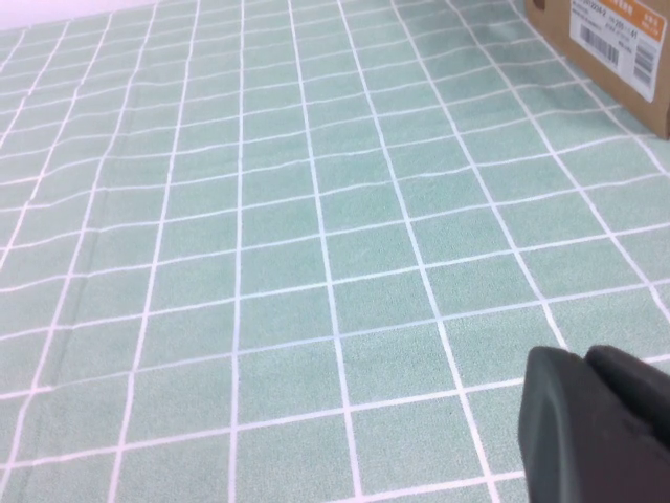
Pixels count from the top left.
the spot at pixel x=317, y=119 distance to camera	45 centimetres
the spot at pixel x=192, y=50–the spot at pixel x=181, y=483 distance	43 centimetres
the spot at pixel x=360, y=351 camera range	29 centimetres
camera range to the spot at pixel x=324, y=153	41 centimetres
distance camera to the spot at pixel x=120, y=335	32 centimetres
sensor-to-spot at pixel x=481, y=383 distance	26 centimetres
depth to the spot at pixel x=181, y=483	25 centimetres
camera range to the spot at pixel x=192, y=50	57 centimetres
